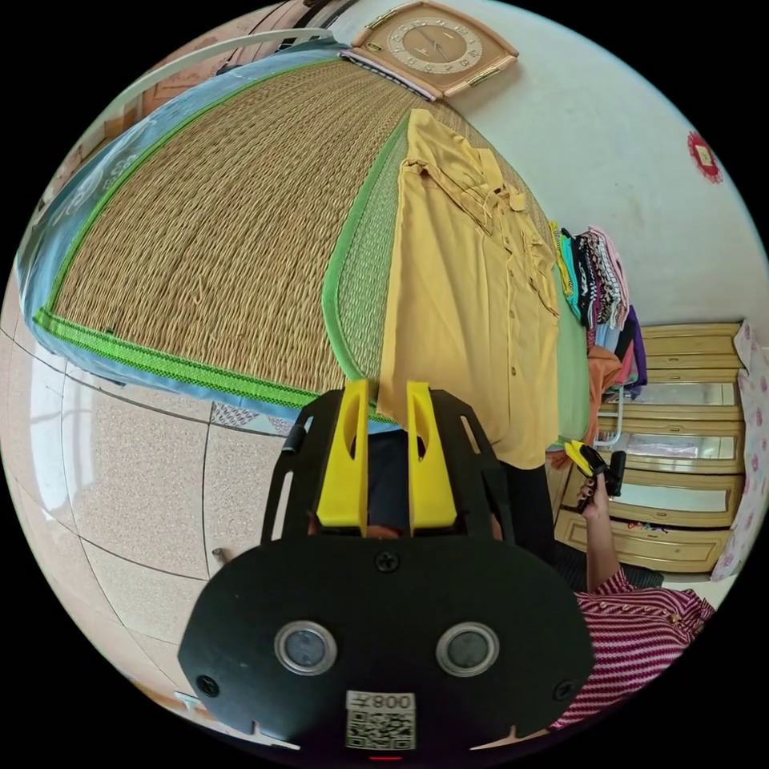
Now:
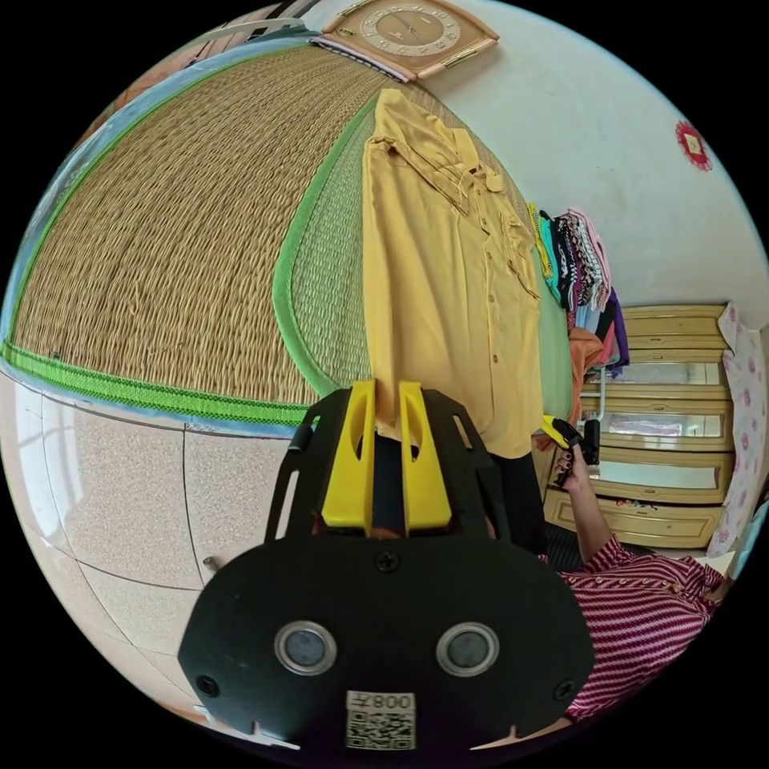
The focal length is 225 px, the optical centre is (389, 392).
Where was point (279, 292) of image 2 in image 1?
[327, 299]
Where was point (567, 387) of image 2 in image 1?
[584, 405]
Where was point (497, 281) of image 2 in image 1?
[517, 298]
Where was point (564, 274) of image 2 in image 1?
[584, 292]
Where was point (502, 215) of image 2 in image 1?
[524, 234]
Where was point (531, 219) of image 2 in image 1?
[552, 237]
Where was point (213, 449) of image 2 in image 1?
[236, 444]
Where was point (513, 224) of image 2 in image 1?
[535, 243]
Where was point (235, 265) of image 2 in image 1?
[290, 272]
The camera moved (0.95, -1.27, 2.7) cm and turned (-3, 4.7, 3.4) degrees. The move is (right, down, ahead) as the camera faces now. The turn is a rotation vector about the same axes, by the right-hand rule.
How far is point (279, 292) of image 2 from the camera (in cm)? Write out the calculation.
In image 1: (327, 299)
Lens distortion: too large to triangulate
Depth by eye: about 15.2 cm
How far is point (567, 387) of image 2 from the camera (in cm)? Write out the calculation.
In image 1: (584, 405)
Lens distortion: too large to triangulate
Depth by eye: about 81.8 cm
